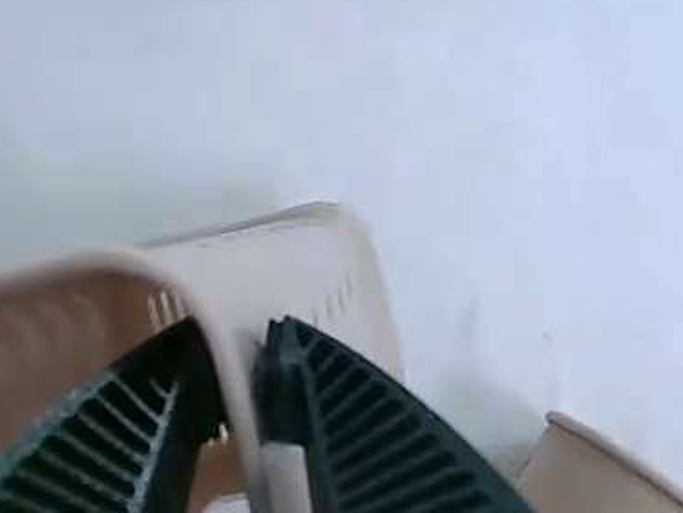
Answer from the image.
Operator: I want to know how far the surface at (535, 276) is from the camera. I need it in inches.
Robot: 12.4 in
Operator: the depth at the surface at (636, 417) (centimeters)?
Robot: 30.4 cm
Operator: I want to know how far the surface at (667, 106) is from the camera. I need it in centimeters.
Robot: 33.4 cm
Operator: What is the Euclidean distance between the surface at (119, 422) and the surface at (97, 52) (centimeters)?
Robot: 26.2 cm
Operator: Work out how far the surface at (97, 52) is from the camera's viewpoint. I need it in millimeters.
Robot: 334 mm
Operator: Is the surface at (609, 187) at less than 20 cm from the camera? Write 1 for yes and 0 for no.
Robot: 0
